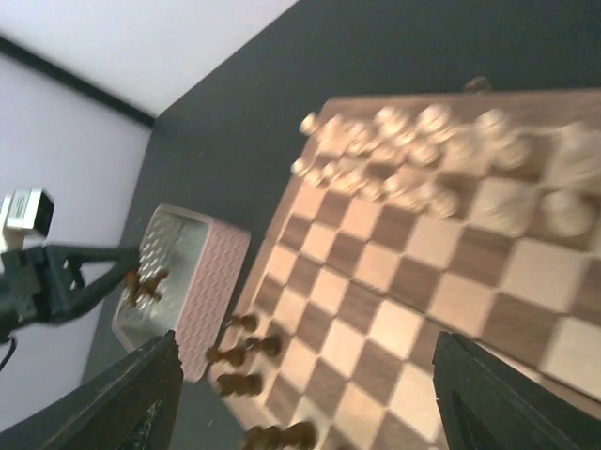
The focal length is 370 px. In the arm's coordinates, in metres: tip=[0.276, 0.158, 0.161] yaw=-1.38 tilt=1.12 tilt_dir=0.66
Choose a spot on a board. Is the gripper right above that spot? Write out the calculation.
Board: pixel (423, 291)
Spot straight below the gripper: (489, 381)
Offset right in the picture ≈ -0.027 m
Offset up in the picture ≈ 0.051 m
Picture right, in the arm's axes = (cos(yaw), sin(yaw)) = (cos(-1.38), sin(-1.38)) = (0.190, -0.982)
Picture up, in the arm's axes = (-sin(yaw), cos(yaw)) = (0.982, 0.190)
Move = offset right × picture right + offset up × picture up = -0.027 × (0.190, -0.982) + 0.051 × (0.982, 0.190) = (0.045, 0.036) m
New position = tip + move = (0.276, 0.158) + (0.045, 0.036) = (0.321, 0.194) m
Length of the move = √(0.045² + 0.036²) = 0.058 m
Lined up (within 0.02 m)? 0.058 ≥ 0.02, so no
